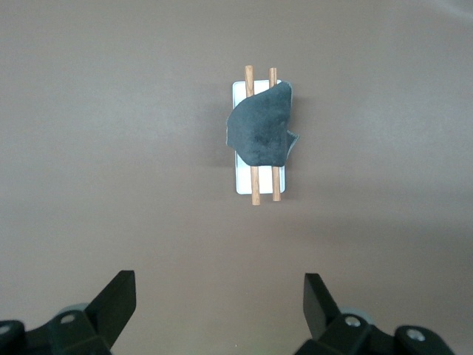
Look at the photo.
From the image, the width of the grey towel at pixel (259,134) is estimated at 115 millimeters.
